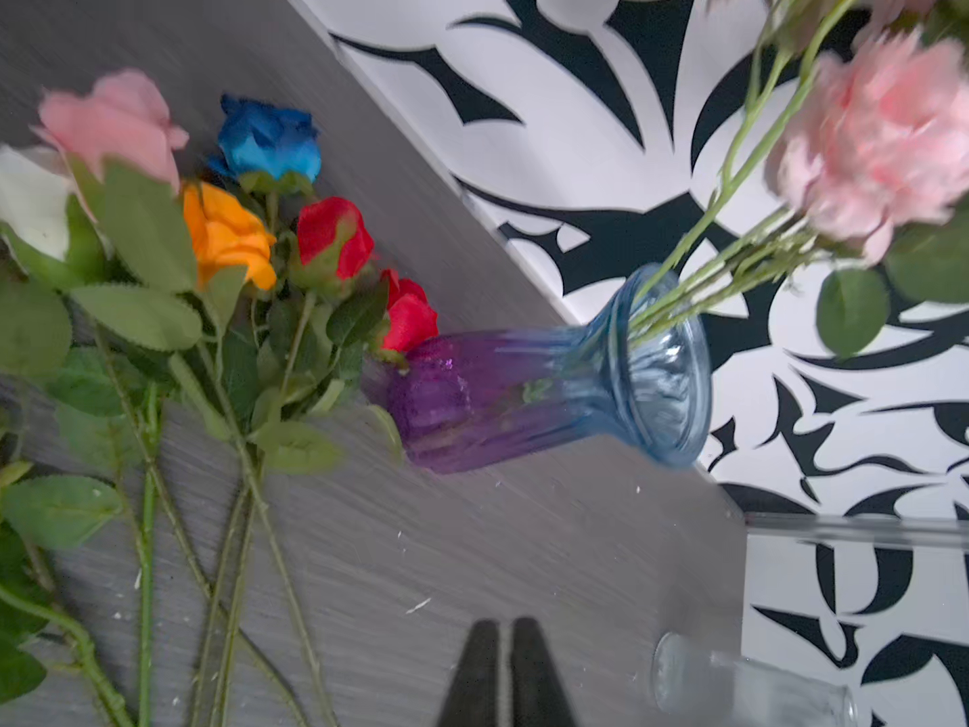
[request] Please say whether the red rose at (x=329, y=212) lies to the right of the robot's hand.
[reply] nope
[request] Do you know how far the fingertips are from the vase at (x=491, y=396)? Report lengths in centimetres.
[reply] Close to 20.8 centimetres.
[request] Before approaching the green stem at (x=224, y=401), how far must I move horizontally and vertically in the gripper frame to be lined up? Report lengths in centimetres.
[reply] Move 15.6 centimetres left and 3.4 centimetres down.
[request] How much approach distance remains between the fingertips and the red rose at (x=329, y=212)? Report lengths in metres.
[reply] 0.234 metres along the approach axis.
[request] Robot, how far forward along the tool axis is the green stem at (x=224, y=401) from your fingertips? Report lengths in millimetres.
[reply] Estimated 167 millimetres.
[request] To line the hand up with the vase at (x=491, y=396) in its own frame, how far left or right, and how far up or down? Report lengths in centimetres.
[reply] Go 0.4 centimetres left and 4.9 centimetres down.
